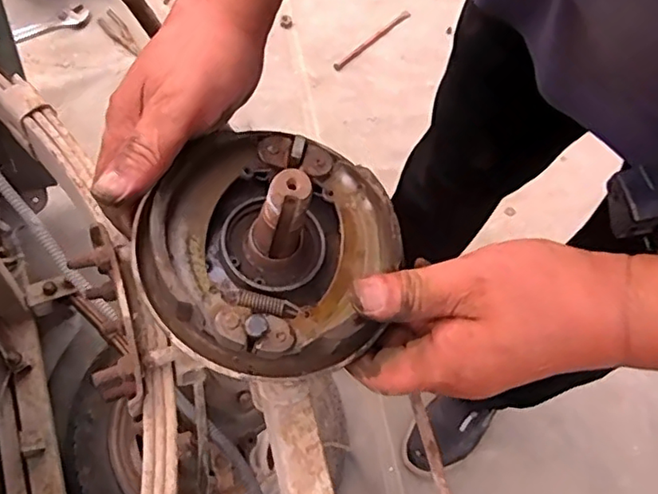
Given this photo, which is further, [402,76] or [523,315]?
[402,76]

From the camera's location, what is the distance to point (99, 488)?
80.8 centimetres

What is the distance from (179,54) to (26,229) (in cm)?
79.2

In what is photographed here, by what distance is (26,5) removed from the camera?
4.500 feet

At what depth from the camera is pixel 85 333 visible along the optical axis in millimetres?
991

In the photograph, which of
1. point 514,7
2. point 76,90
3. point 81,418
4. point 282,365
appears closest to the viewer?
point 282,365

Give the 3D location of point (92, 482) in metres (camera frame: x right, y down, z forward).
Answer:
(-0.350, 0.349, 0.806)

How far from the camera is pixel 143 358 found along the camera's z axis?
0.300 m

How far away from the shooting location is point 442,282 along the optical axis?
0.884ft

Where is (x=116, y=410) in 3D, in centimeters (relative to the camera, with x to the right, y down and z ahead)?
(-33.6, 25.9, 86.5)

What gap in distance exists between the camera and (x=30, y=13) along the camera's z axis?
1.382 meters

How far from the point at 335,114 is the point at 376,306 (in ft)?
3.484

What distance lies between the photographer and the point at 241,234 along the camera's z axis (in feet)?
0.991

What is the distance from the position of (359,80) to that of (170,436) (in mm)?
1103

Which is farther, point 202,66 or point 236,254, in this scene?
point 236,254

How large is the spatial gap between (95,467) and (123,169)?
719mm

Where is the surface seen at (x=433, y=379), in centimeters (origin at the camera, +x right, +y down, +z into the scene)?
(4.9, 6.2, 27.2)

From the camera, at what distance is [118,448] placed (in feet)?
2.783

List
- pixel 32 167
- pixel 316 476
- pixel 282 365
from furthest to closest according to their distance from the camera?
pixel 32 167
pixel 316 476
pixel 282 365

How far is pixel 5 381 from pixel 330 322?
0.687m

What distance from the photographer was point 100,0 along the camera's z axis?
4.739 ft

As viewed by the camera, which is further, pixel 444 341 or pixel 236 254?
pixel 236 254

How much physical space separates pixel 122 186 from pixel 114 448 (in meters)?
0.721
